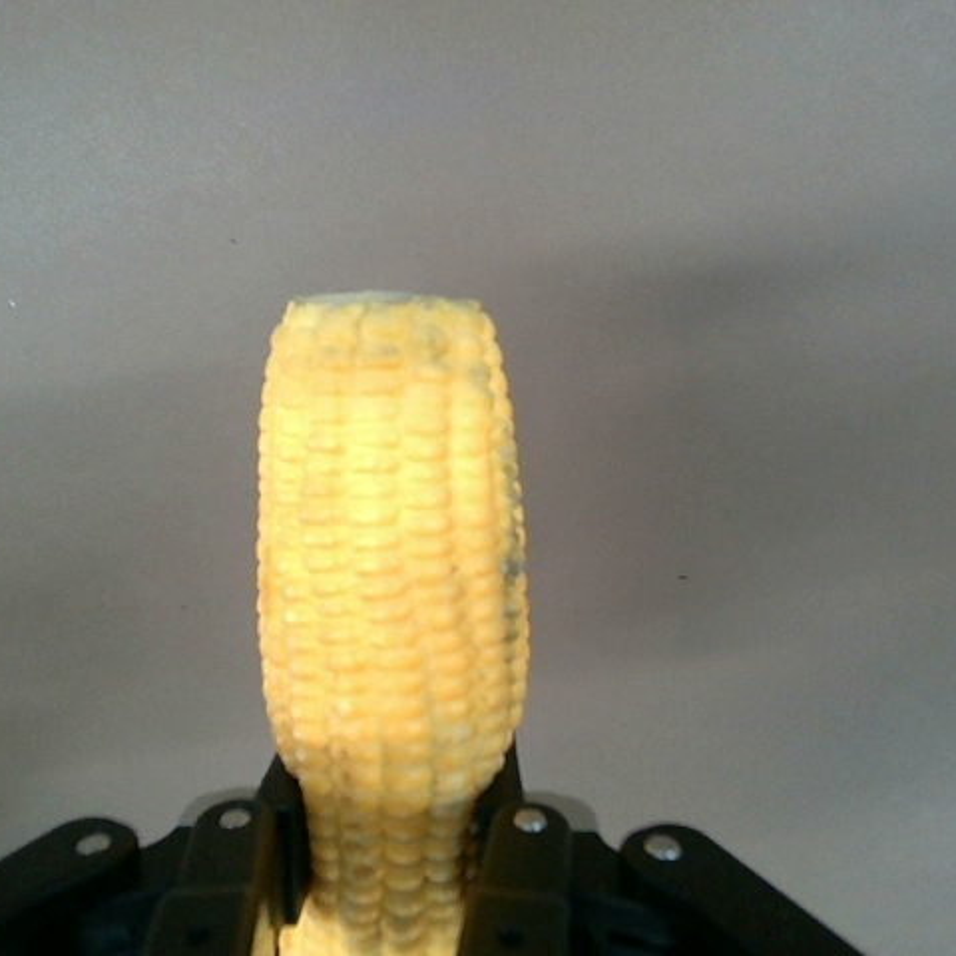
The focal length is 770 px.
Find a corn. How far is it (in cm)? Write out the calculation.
Location: (393, 586)
Edge pixels: (259, 627), (526, 621)
Apparent size = sqrt((526 - 259)**2 + (627 - 621)**2) = 267 px
Real size ~ 4.3 cm
Depth = focal length * real size / apparent size = 770 * 4.3 / 267 = 12.4 cm
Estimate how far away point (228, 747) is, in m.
0.35
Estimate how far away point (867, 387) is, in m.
0.31
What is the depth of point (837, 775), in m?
0.38
